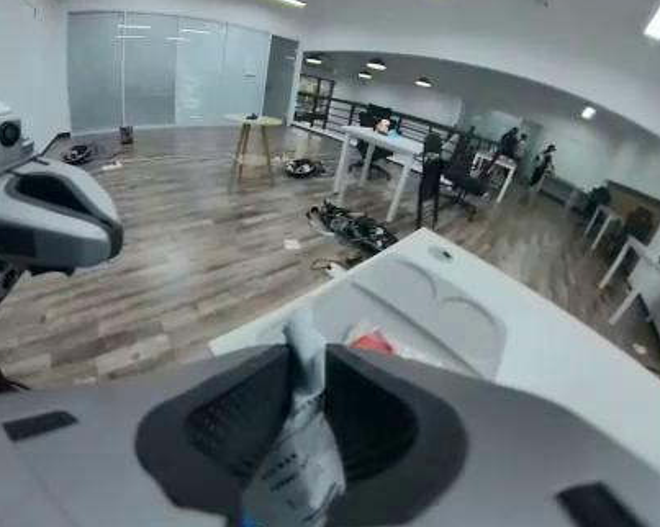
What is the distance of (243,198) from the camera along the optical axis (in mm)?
2173

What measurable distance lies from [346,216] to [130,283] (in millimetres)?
1666

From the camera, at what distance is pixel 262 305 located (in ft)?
4.29

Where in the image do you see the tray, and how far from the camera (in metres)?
[462, 319], 0.279 metres

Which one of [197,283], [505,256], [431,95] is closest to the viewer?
[197,283]

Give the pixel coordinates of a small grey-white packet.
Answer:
(295, 463)

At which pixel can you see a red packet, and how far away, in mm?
(372, 337), 222 mm

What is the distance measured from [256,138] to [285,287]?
3567mm

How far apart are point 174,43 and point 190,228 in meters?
4.40

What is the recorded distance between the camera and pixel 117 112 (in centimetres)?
302.7

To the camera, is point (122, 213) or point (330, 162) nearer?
point (122, 213)

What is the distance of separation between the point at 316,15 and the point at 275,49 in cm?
123.5

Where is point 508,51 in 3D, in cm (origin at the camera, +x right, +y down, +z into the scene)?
(273.8, -295.6, 239.7)

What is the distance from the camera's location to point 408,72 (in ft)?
13.96

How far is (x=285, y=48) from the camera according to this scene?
14.107 ft

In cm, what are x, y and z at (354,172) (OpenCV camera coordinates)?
(37.1, -130.8, 341.2)

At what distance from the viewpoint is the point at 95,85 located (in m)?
2.52

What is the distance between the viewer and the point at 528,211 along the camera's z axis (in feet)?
13.00

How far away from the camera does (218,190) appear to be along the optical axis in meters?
2.21

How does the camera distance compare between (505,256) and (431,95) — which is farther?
(431,95)
